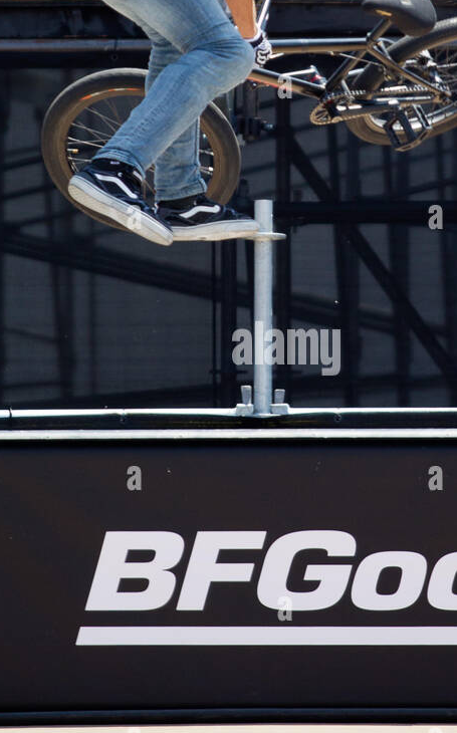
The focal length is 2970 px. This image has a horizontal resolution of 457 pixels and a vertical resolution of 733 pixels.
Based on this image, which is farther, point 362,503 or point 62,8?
point 62,8

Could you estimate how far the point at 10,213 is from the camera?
14.5m

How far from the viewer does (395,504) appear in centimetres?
878

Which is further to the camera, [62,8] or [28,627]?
[62,8]

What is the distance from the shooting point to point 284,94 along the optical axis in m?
14.3

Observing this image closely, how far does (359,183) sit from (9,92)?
1.77 metres

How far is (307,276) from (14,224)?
145 centimetres

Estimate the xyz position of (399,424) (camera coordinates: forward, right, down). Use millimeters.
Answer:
(9201, 529, 179)

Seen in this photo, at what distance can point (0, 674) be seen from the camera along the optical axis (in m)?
8.64

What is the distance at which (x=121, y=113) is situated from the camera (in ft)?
44.9

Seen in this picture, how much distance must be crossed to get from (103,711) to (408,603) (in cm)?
94

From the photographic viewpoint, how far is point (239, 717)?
28.4 feet

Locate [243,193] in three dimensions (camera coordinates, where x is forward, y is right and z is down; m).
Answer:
(13.44, 0.07, -0.78)

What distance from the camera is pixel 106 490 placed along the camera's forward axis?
8.71 m

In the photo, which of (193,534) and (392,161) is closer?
(193,534)

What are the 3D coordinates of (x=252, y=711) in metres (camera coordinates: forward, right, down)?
(8.69, 0.07, 1.01)

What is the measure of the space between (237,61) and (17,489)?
6.87ft

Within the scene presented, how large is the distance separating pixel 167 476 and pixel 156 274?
5.78 meters

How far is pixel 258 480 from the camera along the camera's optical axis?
8.77m

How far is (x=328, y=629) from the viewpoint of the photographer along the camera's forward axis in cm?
874

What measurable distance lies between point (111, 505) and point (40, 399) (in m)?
5.60
